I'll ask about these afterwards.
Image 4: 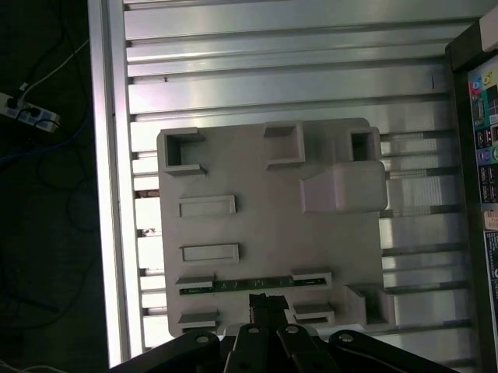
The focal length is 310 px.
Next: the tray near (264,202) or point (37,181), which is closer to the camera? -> tray near (264,202)
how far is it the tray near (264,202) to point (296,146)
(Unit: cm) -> 6.4
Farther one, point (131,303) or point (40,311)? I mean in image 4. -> point (40,311)
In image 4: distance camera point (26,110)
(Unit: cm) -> 110.5
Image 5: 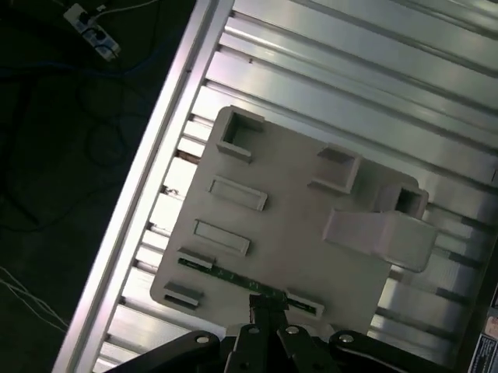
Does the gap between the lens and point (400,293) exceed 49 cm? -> no
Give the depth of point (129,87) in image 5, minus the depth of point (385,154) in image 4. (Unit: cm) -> 82.9
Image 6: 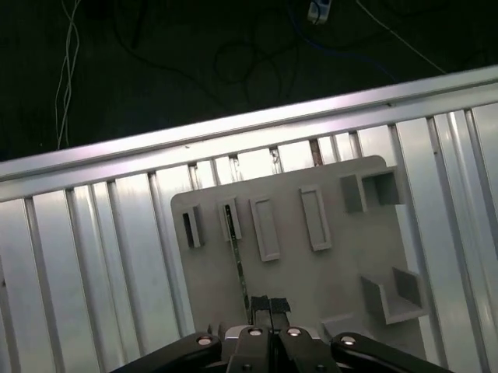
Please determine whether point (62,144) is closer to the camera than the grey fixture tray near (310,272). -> no
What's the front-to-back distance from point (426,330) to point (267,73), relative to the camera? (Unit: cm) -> 84.4
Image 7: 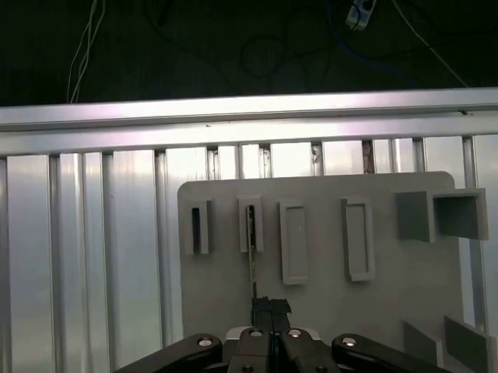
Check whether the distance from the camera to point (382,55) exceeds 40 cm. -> yes
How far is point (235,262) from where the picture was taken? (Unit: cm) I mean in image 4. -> 29.4
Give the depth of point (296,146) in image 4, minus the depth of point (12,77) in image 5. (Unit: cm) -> -83.2
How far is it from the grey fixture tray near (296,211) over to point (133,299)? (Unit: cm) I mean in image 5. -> 18.7
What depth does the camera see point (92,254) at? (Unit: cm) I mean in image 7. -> 23.0
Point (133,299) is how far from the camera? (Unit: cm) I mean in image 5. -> 31.1
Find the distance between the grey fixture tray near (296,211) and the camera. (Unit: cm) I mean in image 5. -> 30.8
